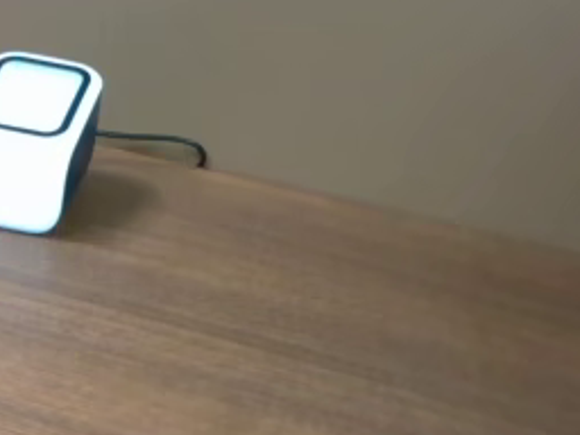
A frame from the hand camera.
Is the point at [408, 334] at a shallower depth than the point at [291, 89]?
Yep.

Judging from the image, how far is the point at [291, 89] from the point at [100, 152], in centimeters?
Approx. 17.2 cm.

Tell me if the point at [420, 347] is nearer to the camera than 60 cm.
Yep.

